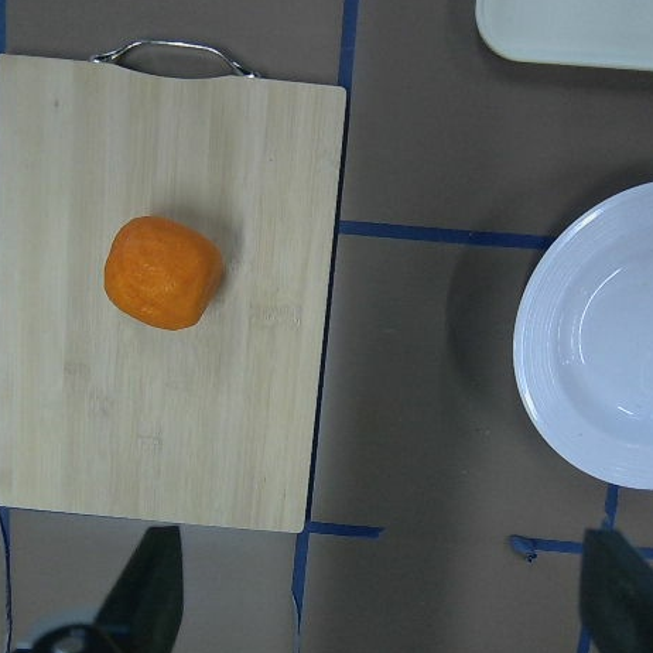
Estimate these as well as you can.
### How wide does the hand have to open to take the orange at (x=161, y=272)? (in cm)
7.2 cm

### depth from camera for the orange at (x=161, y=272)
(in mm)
411 mm

